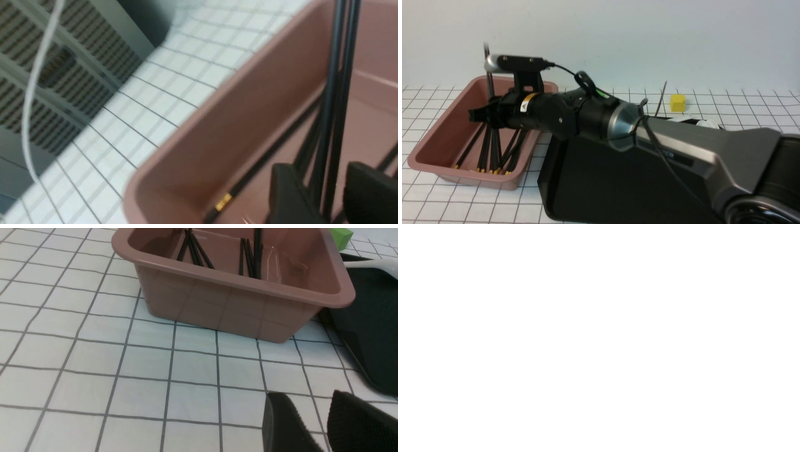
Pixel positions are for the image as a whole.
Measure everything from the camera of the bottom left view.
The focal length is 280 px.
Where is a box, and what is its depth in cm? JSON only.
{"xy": [236, 309], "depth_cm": 30.2}
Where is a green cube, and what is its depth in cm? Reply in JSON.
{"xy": [341, 237], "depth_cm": 51.7}
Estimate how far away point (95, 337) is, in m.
0.31
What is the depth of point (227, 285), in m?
0.26
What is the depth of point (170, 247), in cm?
42.4
